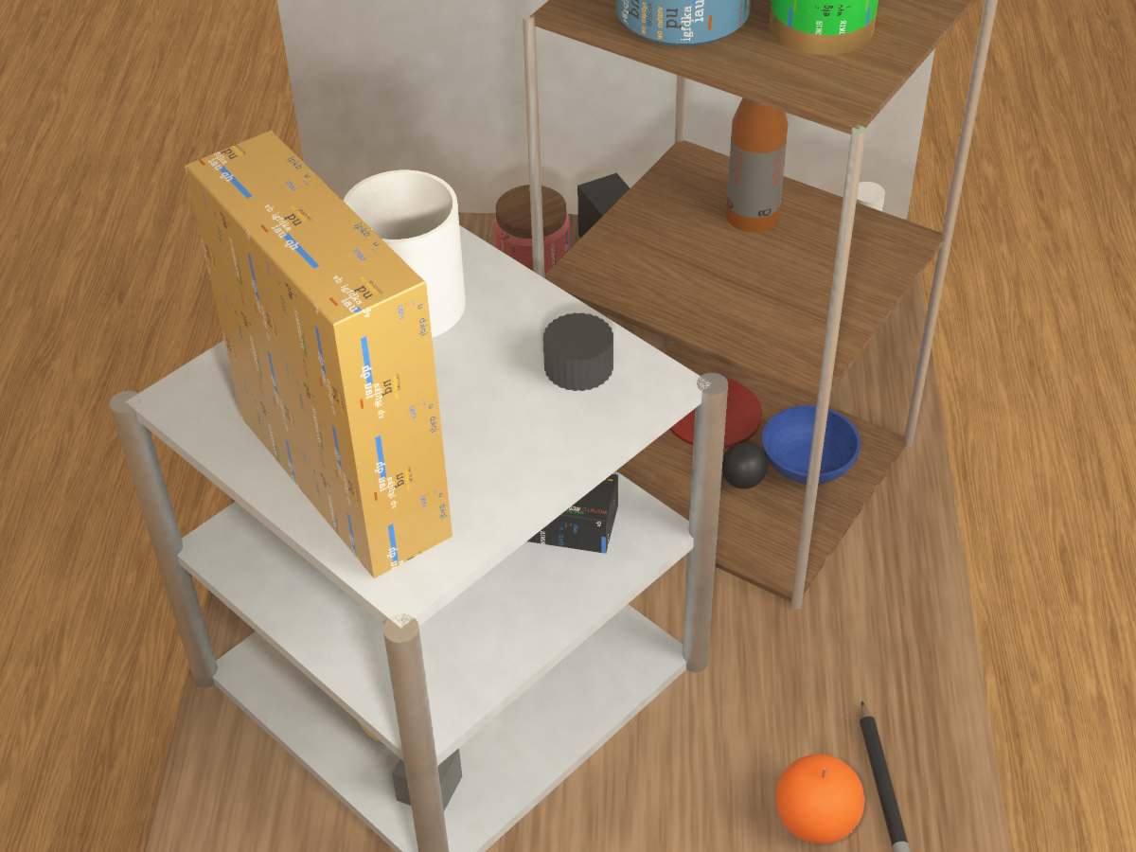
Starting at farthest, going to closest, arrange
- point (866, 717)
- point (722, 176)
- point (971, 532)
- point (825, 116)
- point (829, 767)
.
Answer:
1. point (971, 532)
2. point (722, 176)
3. point (866, 717)
4. point (829, 767)
5. point (825, 116)

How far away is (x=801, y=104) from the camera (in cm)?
103.7

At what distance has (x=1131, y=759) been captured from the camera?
83.33 inches

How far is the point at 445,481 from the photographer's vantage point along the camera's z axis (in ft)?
3.183

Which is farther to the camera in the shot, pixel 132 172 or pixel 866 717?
pixel 132 172

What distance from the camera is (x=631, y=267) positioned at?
4.224ft

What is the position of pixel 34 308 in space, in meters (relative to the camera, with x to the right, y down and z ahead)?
(-0.886, -0.196, 2.758)

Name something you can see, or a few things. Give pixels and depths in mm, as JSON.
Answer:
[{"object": "ball", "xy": [744, 466], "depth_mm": 1409}, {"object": "box", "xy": [326, 348], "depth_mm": 866}]

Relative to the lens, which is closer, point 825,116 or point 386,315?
point 386,315

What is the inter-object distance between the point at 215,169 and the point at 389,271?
0.137 metres

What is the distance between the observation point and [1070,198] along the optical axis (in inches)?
114.69

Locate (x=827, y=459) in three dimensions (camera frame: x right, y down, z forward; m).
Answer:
(0.228, 0.029, 1.454)

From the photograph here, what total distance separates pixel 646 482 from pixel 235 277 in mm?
575

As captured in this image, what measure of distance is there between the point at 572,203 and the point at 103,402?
110.4 centimetres

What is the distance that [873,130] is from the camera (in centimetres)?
171.4

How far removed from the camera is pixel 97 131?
310.3 cm

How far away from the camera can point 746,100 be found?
1243 mm

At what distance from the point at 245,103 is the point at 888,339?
1904 millimetres
